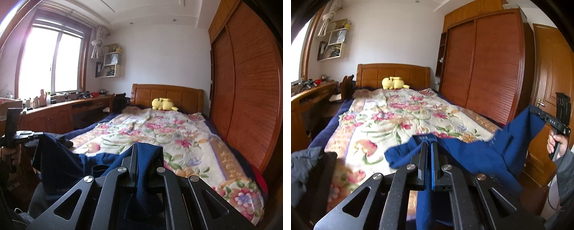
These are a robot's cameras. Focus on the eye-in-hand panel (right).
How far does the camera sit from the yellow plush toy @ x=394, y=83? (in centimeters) approx. 157.6 centimeters
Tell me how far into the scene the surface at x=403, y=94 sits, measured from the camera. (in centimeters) approx. 151.6 centimeters
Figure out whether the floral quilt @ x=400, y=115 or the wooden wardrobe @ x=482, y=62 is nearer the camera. the floral quilt
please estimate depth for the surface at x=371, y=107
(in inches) approx. 38.1 inches
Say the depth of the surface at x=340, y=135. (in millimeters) approx. 494 millimeters
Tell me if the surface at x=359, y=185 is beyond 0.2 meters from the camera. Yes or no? yes
